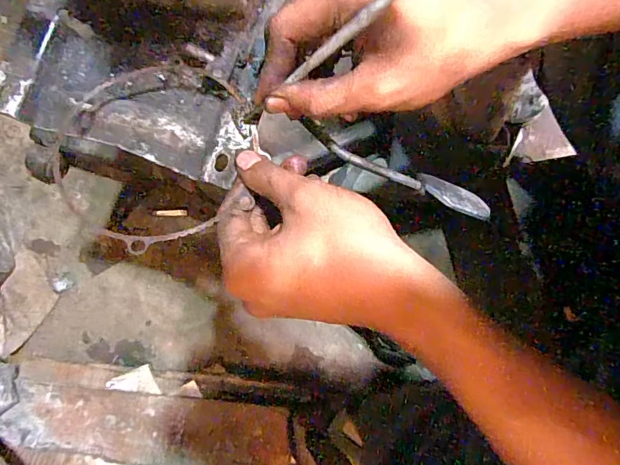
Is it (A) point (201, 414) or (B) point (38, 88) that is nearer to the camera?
(B) point (38, 88)

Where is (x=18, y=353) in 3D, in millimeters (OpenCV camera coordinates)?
(-418, 173, 594)

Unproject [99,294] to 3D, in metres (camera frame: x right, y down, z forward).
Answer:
(-0.321, 0.094, 0.642)

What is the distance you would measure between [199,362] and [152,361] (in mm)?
69

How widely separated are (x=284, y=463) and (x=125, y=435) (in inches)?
8.44

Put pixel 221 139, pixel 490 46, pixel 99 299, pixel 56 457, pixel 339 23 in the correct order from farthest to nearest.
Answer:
pixel 99 299
pixel 56 457
pixel 221 139
pixel 490 46
pixel 339 23

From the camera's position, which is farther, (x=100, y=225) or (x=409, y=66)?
(x=100, y=225)

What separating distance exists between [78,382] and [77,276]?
158 mm

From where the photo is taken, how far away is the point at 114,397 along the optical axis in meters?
0.58

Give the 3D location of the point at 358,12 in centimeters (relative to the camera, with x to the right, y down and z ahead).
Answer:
(2.2, -10.1, 20.3)

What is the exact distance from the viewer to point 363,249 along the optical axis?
0.21 metres

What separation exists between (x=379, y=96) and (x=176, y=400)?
1.671 ft

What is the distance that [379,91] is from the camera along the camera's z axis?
0.758 ft

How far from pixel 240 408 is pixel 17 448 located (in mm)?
298

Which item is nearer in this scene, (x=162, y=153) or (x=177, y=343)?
(x=162, y=153)

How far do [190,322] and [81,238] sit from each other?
8.57 inches

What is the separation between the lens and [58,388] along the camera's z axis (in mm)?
577

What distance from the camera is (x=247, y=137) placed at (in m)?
0.27

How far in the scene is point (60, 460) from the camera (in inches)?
21.67

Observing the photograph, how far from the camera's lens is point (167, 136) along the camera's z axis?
28.1 cm

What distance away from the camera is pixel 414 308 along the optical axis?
0.20m

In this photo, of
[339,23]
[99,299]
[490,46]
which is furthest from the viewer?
[99,299]

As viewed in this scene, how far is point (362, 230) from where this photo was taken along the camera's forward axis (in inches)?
8.30
